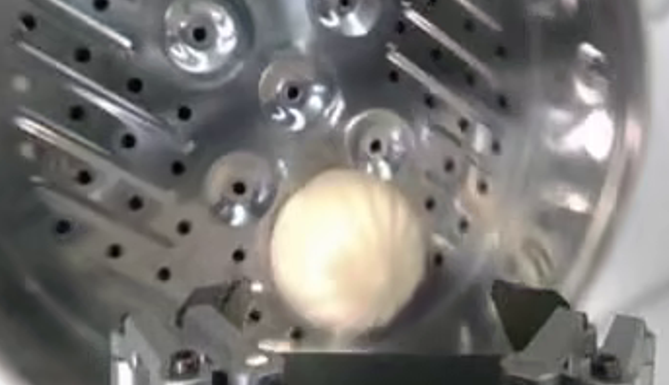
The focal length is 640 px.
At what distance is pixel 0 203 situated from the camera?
0.269 metres

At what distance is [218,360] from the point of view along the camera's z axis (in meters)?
0.157

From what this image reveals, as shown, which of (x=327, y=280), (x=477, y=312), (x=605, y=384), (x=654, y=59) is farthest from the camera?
(x=654, y=59)

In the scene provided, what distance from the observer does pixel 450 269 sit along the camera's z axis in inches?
13.26

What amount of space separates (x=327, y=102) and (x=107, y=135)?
0.346 feet

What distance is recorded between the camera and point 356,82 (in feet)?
1.057

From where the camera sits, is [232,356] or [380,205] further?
[380,205]

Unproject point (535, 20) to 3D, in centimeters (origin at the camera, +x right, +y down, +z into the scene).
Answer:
(10.9, -9.3, 33.6)

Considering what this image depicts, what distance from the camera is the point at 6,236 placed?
273 mm

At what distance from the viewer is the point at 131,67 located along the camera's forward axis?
0.283 meters

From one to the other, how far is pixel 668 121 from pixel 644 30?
13.65 inches

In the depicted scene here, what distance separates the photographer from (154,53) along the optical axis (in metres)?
0.286

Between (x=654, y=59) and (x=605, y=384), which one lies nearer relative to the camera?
(x=605, y=384)

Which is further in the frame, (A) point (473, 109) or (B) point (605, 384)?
(A) point (473, 109)

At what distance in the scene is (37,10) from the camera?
265 mm

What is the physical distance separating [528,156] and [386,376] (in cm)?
21.3

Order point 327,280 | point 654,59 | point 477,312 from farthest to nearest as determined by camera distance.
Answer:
point 654,59, point 477,312, point 327,280

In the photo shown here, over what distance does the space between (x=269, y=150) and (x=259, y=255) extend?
52 mm

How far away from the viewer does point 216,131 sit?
30.1 centimetres

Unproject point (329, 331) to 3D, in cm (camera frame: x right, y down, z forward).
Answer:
(-0.2, 6.6, 31.0)

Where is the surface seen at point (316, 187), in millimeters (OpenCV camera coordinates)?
(-9, -3, 302)

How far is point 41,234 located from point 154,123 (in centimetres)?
6.8

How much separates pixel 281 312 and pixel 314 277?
0.126 ft
